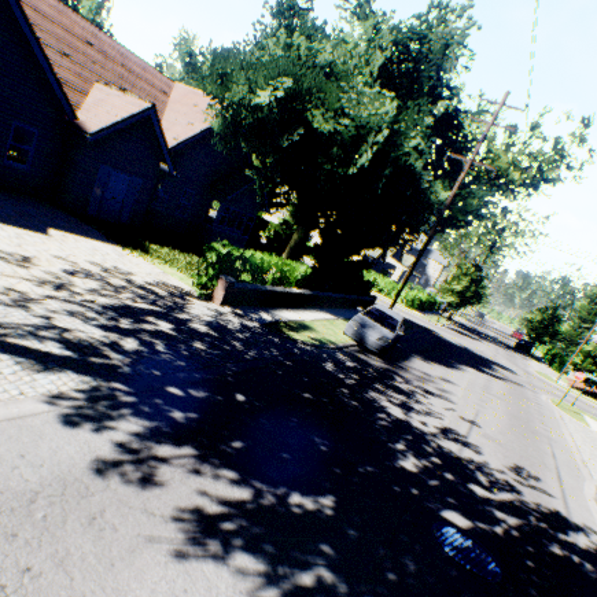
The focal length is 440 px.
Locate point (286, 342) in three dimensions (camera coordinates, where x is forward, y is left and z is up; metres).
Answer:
(13.85, 0.44, -1.45)

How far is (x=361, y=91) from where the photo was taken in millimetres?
19320

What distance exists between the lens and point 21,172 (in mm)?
17173

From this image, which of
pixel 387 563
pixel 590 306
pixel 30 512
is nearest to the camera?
pixel 30 512

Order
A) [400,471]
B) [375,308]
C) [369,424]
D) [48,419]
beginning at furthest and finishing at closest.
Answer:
1. [375,308]
2. [369,424]
3. [400,471]
4. [48,419]

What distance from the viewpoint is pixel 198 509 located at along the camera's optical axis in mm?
4981

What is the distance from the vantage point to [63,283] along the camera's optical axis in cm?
1020

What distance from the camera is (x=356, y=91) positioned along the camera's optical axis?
64.6 feet

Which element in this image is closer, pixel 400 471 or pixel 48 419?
pixel 48 419

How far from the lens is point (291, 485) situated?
6.42 meters

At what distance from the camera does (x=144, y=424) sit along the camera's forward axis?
242 inches

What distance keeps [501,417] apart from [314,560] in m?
14.6

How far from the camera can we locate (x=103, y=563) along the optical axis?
372cm

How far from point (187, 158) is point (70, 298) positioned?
17.0m

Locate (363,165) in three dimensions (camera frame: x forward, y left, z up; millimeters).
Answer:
(19674, -2593, 5437)

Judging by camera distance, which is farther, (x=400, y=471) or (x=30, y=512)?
(x=400, y=471)

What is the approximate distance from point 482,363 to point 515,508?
23.1 metres

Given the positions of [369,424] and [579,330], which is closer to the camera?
[369,424]

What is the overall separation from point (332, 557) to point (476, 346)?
38.8 metres

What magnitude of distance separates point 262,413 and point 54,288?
5603mm

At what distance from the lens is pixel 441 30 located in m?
22.1

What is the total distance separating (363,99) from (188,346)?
14.1m

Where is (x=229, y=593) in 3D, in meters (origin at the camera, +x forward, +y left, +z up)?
(4.05, 0.69, -2.99)
